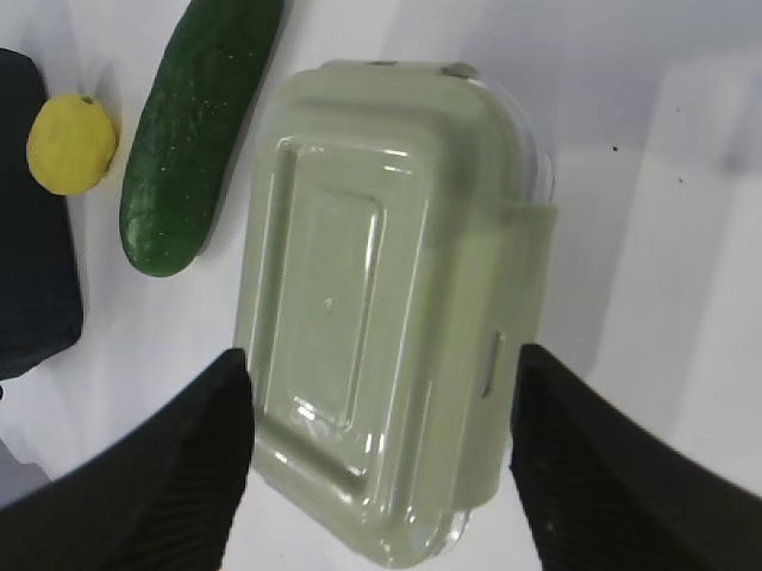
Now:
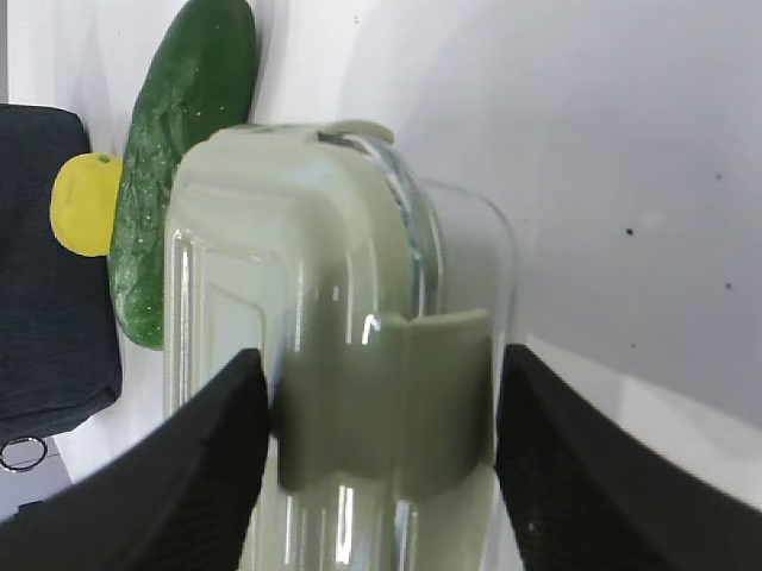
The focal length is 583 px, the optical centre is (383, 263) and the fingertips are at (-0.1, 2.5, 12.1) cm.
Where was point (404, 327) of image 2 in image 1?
[516, 208]
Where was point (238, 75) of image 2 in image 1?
[267, 25]
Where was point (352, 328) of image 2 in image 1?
[478, 207]
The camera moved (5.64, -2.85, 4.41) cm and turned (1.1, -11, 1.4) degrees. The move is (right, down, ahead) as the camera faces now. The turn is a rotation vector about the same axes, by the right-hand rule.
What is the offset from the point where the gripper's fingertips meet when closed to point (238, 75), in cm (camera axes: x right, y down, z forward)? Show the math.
Same point in image 1: (267, 25)
Lens distortion: small
Corrected for the turn = (267, 25) rotated by (-1.1, 11, -1.4) degrees = (375, 44)
Shift in x = 375 - 238 = 137 px
Pixels from centre = 375 - 383 = -8 px
Depth = (focal length · move right - pixels from centre · move ahead) / shift = (583 · 5.64 - (-8) · 4.41) / 137 = (3288.12 - (-35.28)) / 137 = 3323.4 / 137 = 24.3 cm
Right of the camera = (x - centre x) · depth / focal length = (238 - 383) · 24.3 / 583 = -6.0 cm
Down from the camera = (y - centre y) · depth / focal length = (75 - 263) · 24.3 / 583 = -7.8 cm
From the fingertips = (right, down, depth) - fingertips = (-6.0, -7.8, 24.3) - (-0.1, 2.5, 12.1) = (-5.9, -10.3, 12.2) cm
Would closing now pinch that exact spot? no
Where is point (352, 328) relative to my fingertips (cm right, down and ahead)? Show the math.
Same point in image 1: (478, 207)
Lens distortion: small
Corrected for the turn = (478, 207) rotated by (-1.1, 11, -1.4) degrees = (596, 212)
Shift in x = 596 - 352 = 244 px
Pixels from centre = 596 - 383 = 213 px
Depth = (focal length · move right - pixels from centre · move ahead) / shift = (583 · 5.64 - 213 · 4.41) / 244 = (3288.12 - 939.33) / 244 = 2348.79 / 244 = 9.6 cm
Right of the camera = (x - centre x) · depth / focal length = (352 - 383) · 9.6 / 583 = -0.5 cm
Down from the camera = (y - centre y) · depth / focal length = (328 - 263) · 9.6 / 583 = 1.1 cm
From the fingertips = (right, down, depth) - fingertips = (-0.5, 1.1, 9.6) - (-0.1, 2.5, 12.1) = (-0.4, -1.4, -2.5) cm
Would closing now pinch that exact spot? no
